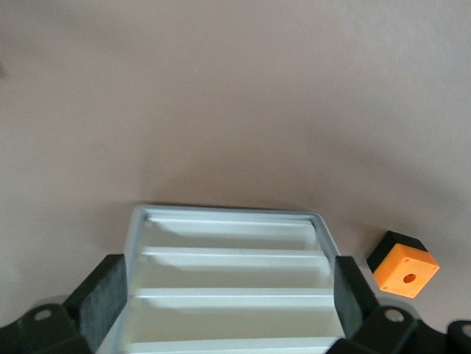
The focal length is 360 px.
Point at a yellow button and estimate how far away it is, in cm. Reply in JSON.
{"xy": [408, 268], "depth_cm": 56.4}
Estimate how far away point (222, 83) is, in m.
0.460
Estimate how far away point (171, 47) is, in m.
0.433
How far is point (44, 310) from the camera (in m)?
0.104
